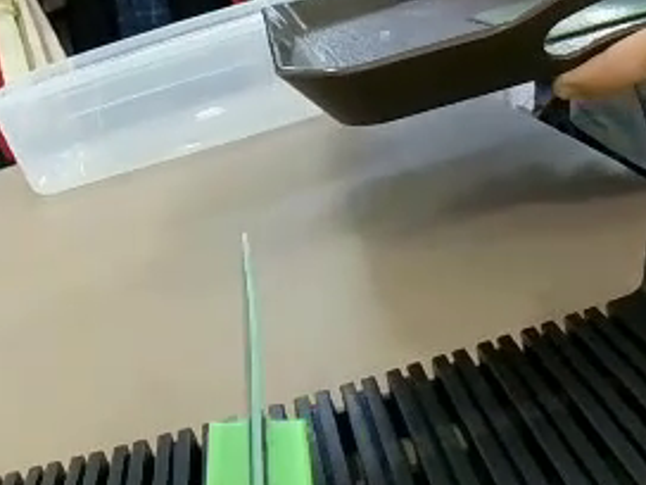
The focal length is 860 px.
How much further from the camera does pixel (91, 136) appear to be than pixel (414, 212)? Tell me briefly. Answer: Pixel (91, 136) is 25.9 cm farther back.
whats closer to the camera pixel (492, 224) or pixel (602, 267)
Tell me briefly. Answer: The nearer one is pixel (602, 267).
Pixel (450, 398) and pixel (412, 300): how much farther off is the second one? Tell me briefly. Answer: Pixel (412, 300) sits 11.2 cm further back.
